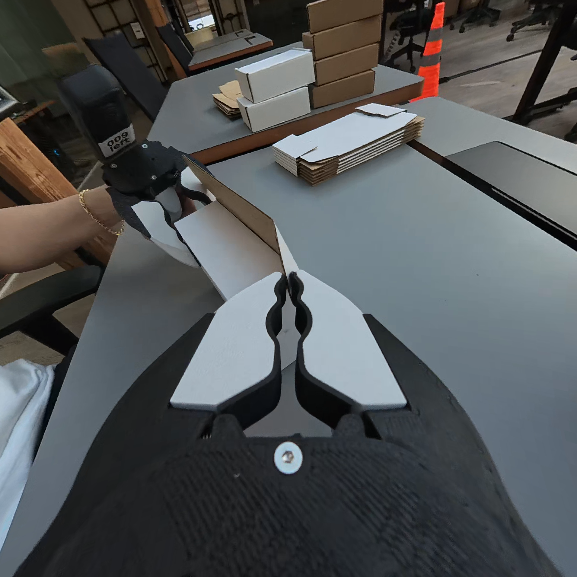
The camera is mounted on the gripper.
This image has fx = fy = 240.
Input: What's the range from the camera to the orange cone seen at (432, 52)?
Output: 166.4cm.
Input: Estimate the camera's range to the box seen at (230, 249).
Output: 19.9cm.
Input: Need the farther of the surface at (560, 557) and the surface at (512, 24) from the camera.
Output: The surface at (512, 24).
Input: Estimate depth: the surface at (70, 545).
Output: 3.9cm.
Input: Given 530cm, is the surface at (236, 57) nearer the camera than that? Reply YES or NO.
Output: YES.
Input: Next, the distance between the orange cone seen at (432, 52) and the box seen at (230, 249).
Output: 239.1cm.
Input: Now find how far the surface at (236, 57) is from the surface at (162, 238).
Output: 286.8cm.
